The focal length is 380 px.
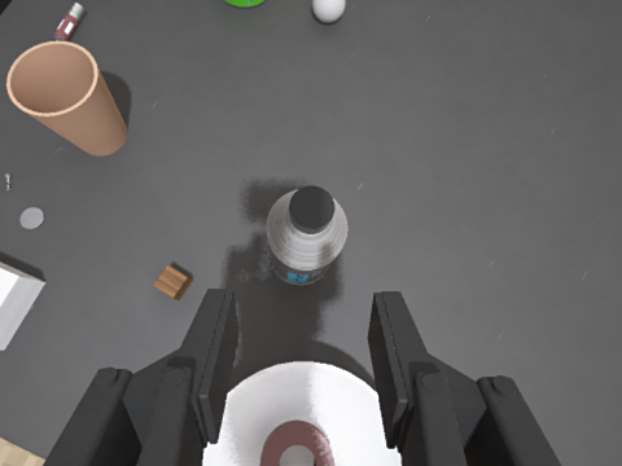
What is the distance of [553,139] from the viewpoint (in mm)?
453

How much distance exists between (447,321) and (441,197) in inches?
5.26

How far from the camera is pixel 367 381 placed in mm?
364

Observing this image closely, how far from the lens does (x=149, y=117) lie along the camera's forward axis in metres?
0.420

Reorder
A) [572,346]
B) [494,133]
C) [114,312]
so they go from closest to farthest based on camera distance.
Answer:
[114,312]
[572,346]
[494,133]

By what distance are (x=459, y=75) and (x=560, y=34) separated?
0.153 m

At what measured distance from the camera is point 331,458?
32.3cm

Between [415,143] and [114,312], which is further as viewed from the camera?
[415,143]

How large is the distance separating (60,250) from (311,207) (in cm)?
28.8

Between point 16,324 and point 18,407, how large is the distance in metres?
0.075

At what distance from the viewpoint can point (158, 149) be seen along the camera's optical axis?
1.347 feet

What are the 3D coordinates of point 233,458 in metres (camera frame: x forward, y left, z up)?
(0.323, 0.067, -0.196)

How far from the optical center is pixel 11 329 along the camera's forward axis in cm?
34.1

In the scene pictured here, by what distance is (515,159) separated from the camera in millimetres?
441

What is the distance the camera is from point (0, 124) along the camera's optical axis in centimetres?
40.3

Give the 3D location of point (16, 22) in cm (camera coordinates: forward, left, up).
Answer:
(43.9, 35.7, 25.5)

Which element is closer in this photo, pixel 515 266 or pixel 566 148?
pixel 515 266
